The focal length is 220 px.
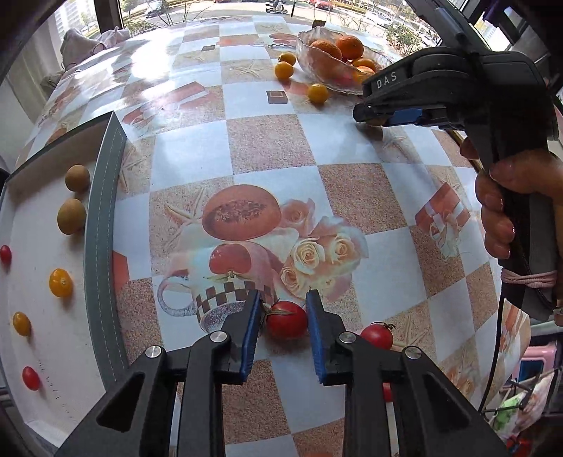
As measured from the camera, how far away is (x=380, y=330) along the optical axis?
11.8 centimetres

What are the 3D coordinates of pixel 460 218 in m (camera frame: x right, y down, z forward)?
(0.193, -0.024, 0.179)

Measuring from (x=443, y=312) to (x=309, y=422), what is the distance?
0.141 meters

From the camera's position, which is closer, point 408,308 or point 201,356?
point 201,356

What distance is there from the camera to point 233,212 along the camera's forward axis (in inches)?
5.65

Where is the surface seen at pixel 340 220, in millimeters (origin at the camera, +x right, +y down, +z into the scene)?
(42, -15, 154)

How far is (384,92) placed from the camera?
9.8cm

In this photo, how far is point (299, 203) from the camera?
0.153 meters

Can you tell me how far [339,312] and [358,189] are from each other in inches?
3.80

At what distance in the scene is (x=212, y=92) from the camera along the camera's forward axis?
0.179 meters

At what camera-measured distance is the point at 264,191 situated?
0.152 metres

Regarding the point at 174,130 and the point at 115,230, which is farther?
the point at 174,130

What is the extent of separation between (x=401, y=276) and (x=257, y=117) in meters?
0.182

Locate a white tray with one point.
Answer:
(27,218)

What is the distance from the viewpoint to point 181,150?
0.501ft

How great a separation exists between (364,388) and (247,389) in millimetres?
92

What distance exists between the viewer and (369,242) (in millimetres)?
152

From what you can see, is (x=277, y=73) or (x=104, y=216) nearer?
(x=104, y=216)
